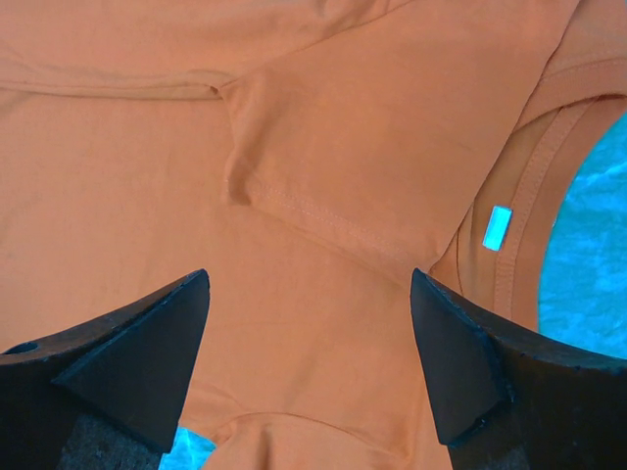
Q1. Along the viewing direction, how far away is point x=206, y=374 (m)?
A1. 0.311 m.

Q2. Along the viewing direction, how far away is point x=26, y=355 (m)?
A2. 0.068 m.

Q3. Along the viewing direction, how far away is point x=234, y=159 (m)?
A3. 0.270 m.

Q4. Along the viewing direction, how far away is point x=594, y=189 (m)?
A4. 0.230 m.

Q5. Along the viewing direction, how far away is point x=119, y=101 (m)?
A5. 0.280 m.

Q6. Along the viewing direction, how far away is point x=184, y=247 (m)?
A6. 0.292 m.

